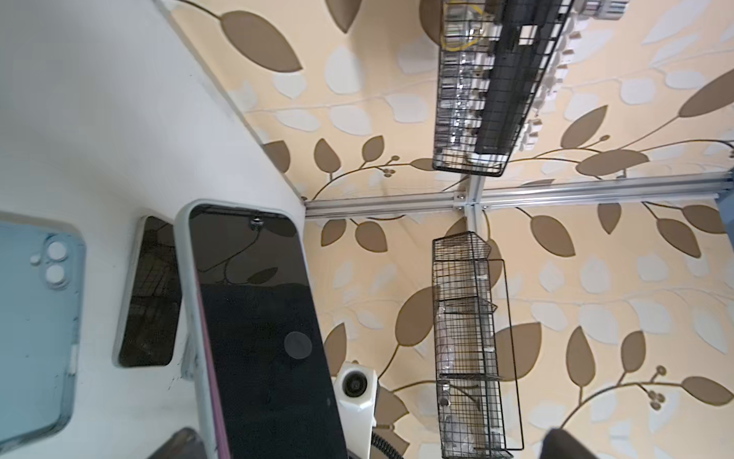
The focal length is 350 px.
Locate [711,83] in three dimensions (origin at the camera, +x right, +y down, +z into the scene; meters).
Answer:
(0.531, -0.209, 0.531)

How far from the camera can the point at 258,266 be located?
181mm

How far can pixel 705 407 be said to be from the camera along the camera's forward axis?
0.602m

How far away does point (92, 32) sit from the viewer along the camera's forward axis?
337 mm

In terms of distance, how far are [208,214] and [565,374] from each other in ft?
2.437

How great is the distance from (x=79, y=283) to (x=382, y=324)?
1.908 ft

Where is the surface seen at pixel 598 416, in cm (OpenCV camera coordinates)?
(44.4, 33.5, 62.7)

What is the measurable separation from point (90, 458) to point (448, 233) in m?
0.719

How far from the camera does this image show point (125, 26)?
1.231 feet

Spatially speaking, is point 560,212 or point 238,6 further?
point 560,212

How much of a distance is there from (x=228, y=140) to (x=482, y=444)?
0.647 metres

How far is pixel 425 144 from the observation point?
0.683 m

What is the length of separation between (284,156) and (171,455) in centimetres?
69.2

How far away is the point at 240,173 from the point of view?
1.874 feet

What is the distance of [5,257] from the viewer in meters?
0.250

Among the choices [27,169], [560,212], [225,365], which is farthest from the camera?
[560,212]

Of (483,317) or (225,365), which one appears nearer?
(225,365)

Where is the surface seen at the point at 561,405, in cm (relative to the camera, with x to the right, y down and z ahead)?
(38.1, 32.4, 64.4)

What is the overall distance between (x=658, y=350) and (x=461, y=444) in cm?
44.9

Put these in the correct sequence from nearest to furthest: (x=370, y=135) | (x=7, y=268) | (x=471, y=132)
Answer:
(x=7, y=268), (x=471, y=132), (x=370, y=135)

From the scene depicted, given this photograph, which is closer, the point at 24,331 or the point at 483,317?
the point at 24,331

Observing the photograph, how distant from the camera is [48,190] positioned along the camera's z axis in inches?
11.22

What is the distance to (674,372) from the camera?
0.633 metres
